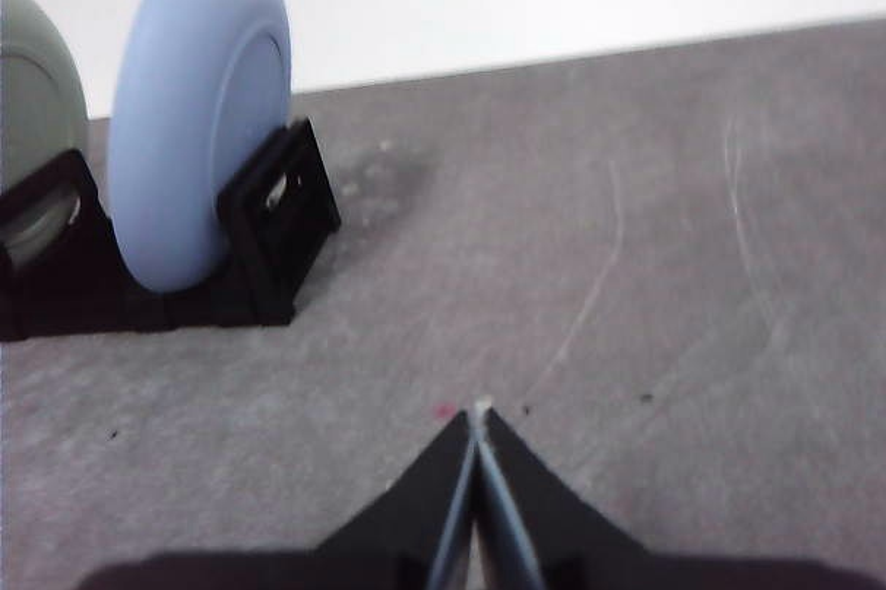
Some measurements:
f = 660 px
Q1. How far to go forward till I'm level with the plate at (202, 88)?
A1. 20.0cm

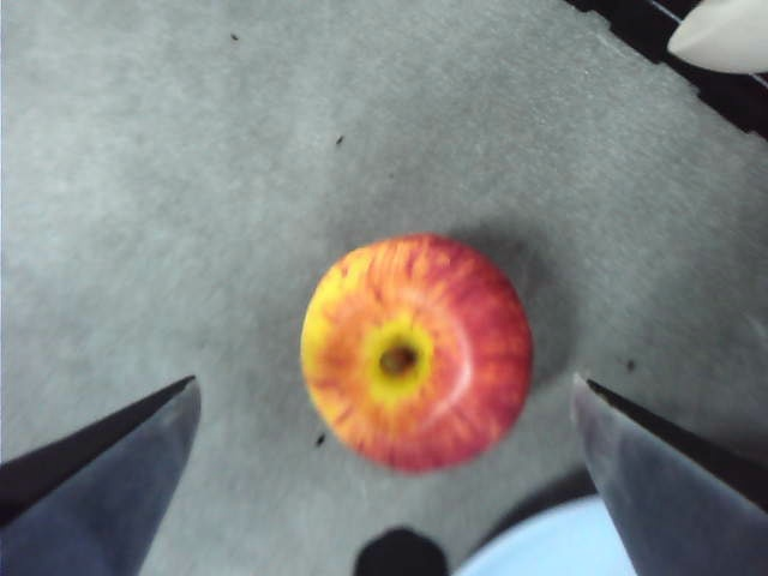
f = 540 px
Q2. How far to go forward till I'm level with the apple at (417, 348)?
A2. 1.4cm

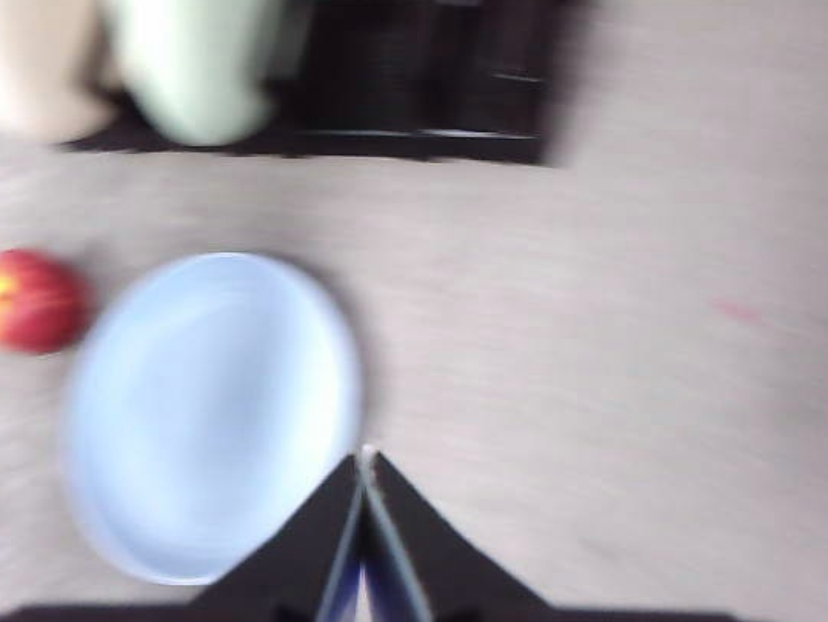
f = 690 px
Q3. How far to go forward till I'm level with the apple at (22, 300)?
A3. 31.1cm

